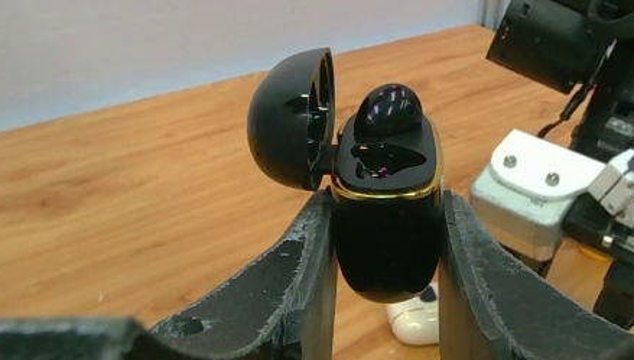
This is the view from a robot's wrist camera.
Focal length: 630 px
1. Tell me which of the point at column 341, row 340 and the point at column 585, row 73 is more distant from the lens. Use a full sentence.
Depth comparison of the point at column 341, row 340 and the point at column 585, row 73: the farther is the point at column 585, row 73.
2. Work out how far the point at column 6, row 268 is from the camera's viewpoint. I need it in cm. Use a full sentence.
The depth of the point at column 6, row 268 is 49.0 cm.
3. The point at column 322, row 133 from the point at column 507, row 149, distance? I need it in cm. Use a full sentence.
Going straight from the point at column 322, row 133 to the point at column 507, row 149 covers 16.4 cm.
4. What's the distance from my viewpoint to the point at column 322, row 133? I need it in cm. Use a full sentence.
From the viewpoint of this photo, the point at column 322, row 133 is 12.3 cm away.
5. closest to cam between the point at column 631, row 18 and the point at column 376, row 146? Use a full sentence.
From the camera's viewpoint, the closer of the point at column 631, row 18 and the point at column 376, row 146 is the point at column 376, row 146.
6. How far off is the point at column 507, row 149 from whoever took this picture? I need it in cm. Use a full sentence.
Seen from the camera, the point at column 507, row 149 lies at a depth of 26.5 cm.
